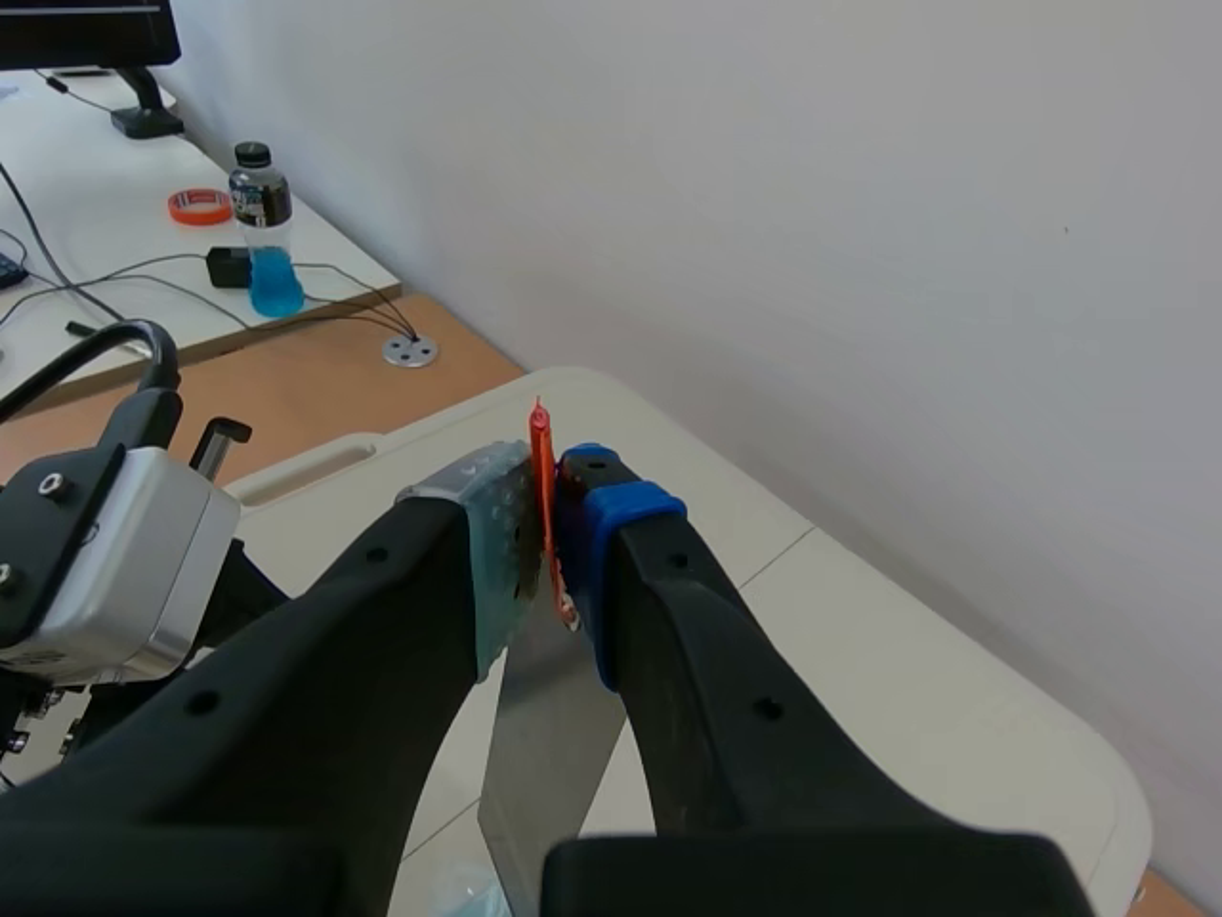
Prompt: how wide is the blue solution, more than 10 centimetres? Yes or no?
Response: no

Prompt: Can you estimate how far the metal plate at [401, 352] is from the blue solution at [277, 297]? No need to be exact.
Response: 19 centimetres

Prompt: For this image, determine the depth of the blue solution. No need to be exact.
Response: 101 centimetres

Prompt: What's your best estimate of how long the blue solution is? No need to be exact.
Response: 10 centimetres

